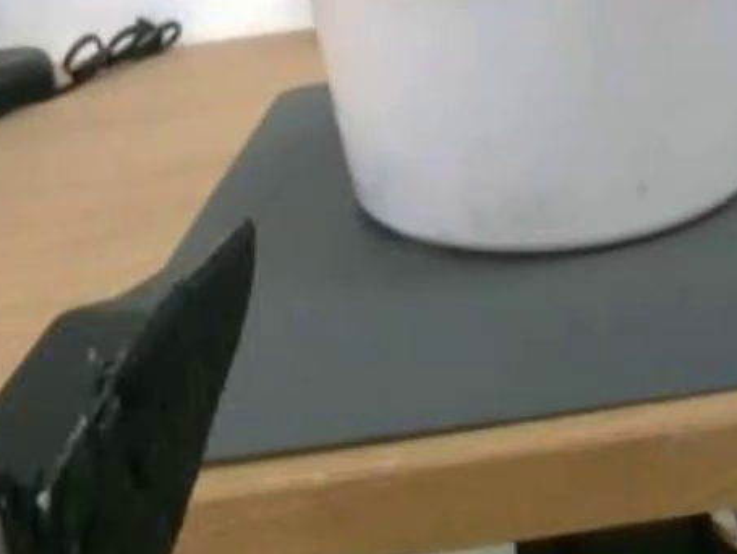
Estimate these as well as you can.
- Tell me the distance from the camera to the spot at <502, 133>. Use millimetres.
- Roughly 272 mm.
- How far back from the lens is the spot at <668, 29> (millimetres)?
- Roughly 255 mm.
- Could you estimate how far the spot at <541, 242> is from the camera (millimetres)?
- Roughly 288 mm.
